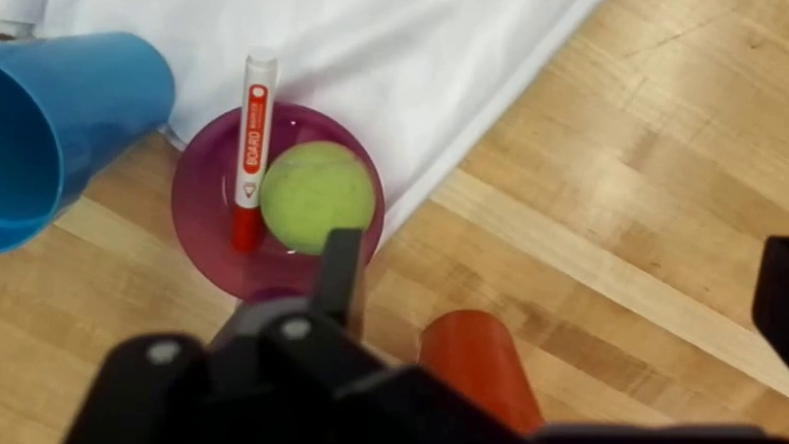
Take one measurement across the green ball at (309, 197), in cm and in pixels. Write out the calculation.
Real span ≈ 6.3 cm
Endpoints: (264, 220), (368, 169)
Span in the image = √((368 - 264)² + (220 - 169)²) = 116 px
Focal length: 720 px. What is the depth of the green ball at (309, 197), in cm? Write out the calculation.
Depth = focal length · real span / span in the image = 720 · 6.3 / 116 = 39.1 cm
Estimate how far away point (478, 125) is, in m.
0.435
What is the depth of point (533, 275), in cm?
45.8
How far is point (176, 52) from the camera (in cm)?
42.4
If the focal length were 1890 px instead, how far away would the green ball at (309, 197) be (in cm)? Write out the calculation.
Depth = focal length · real span / span in the image = 1890 · 6.3 / 116 = 102.6 cm
